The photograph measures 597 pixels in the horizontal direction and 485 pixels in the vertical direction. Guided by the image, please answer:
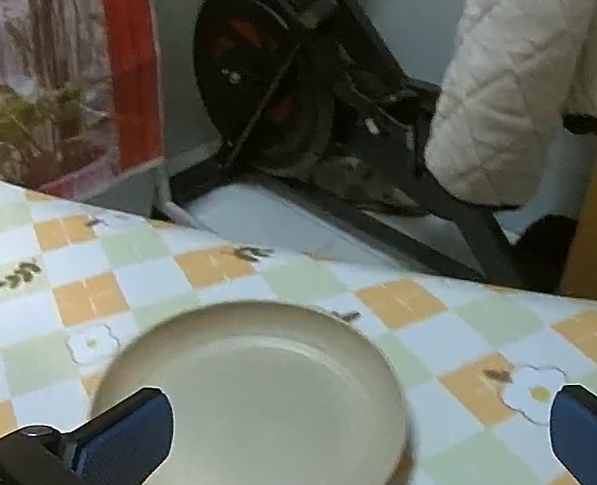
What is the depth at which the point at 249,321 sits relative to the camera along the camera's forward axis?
0.448 m

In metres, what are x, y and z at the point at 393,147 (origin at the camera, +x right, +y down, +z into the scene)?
(0.181, -0.182, 1.204)

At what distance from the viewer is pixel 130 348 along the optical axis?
1.363 ft

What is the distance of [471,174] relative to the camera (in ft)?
2.643

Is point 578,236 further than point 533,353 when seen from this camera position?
Yes

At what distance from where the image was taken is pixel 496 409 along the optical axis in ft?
1.305

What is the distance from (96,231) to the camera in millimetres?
575

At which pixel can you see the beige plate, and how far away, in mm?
(263, 416), 395 mm

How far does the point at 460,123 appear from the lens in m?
0.785

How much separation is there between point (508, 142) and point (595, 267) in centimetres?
21.2

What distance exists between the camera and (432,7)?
51.65 inches

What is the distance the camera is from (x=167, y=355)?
43.0 centimetres

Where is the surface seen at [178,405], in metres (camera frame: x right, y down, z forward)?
(-0.080, 0.106, 0.400)

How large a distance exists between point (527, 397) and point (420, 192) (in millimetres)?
825

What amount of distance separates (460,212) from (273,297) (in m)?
0.722

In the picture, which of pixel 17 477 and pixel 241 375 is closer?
pixel 17 477

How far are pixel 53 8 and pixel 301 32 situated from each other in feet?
1.550

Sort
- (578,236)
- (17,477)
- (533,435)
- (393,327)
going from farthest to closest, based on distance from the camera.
(578,236)
(393,327)
(533,435)
(17,477)
